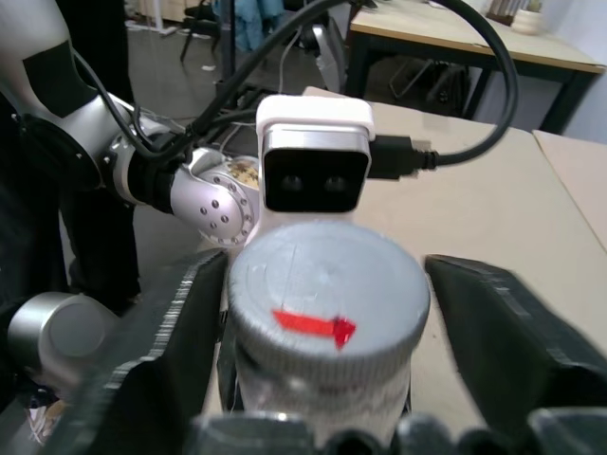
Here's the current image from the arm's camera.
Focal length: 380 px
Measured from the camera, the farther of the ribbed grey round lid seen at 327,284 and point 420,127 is point 420,127.
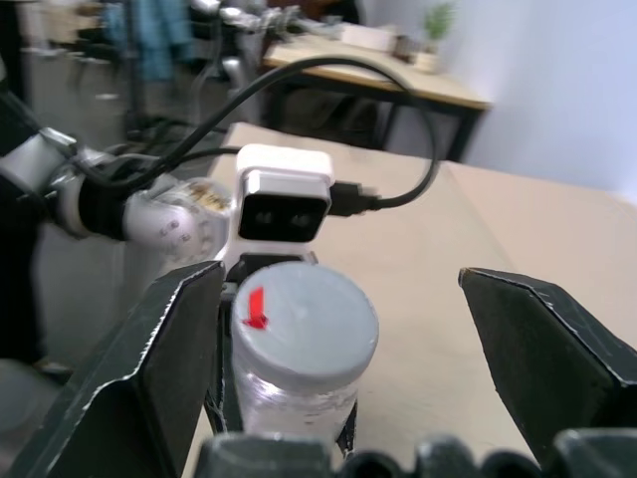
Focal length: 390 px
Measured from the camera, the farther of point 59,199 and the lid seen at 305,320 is point 59,199.
